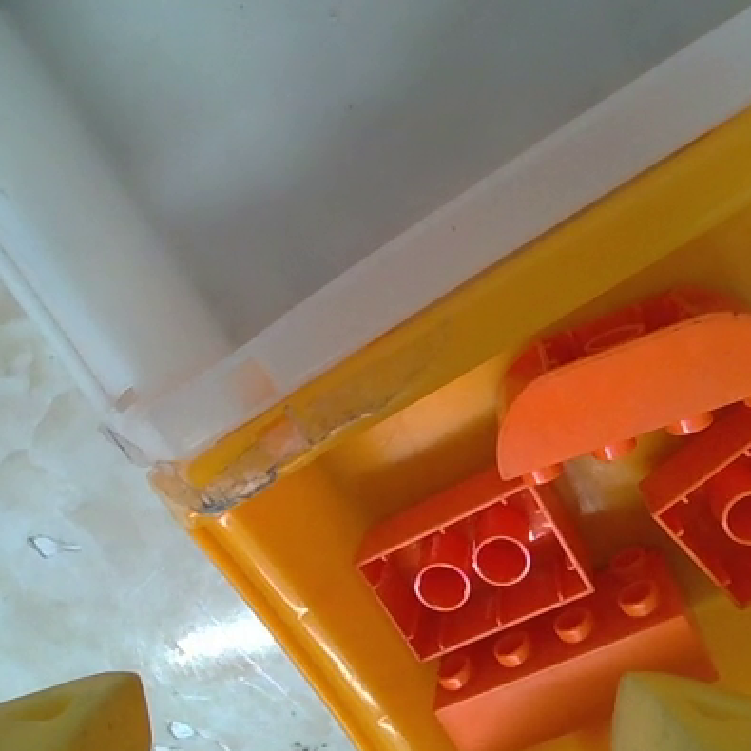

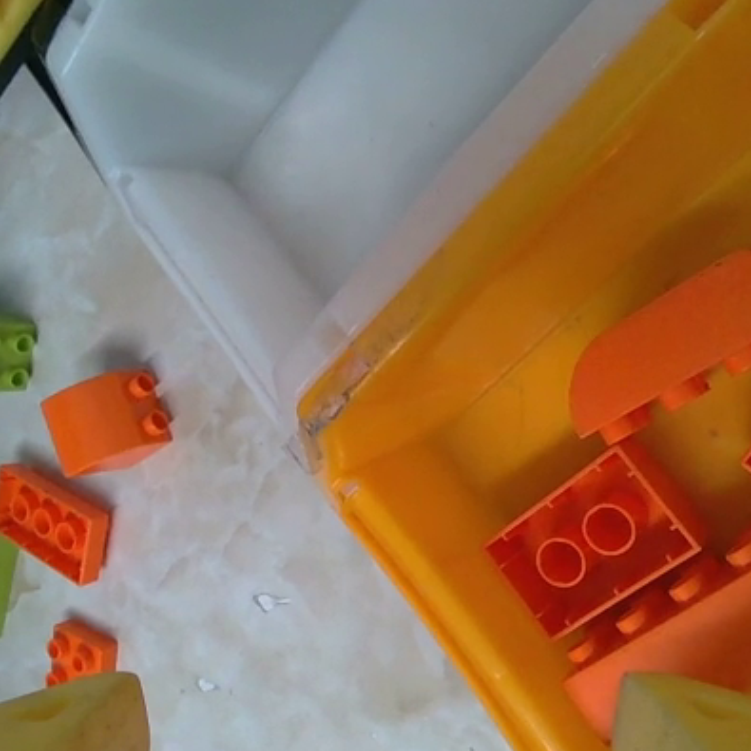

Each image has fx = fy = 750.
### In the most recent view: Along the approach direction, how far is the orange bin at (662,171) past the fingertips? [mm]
105 millimeters

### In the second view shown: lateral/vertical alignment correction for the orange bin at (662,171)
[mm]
right: 63 millimeters and up: 51 millimeters

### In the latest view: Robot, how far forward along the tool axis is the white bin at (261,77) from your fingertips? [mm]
193 millimeters

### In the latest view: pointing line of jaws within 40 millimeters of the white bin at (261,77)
no

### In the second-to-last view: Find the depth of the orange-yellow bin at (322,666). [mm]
172 millimeters

